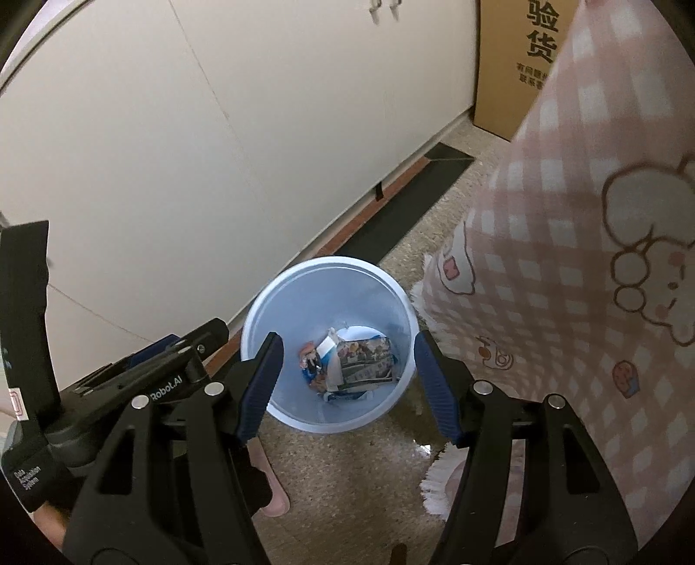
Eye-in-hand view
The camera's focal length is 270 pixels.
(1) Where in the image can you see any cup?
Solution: No cup in view.
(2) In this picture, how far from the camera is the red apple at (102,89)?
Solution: Not in this picture.
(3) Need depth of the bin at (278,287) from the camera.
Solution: 15.7 inches.
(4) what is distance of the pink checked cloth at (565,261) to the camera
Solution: 3.4 inches.
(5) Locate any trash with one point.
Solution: (354,361)
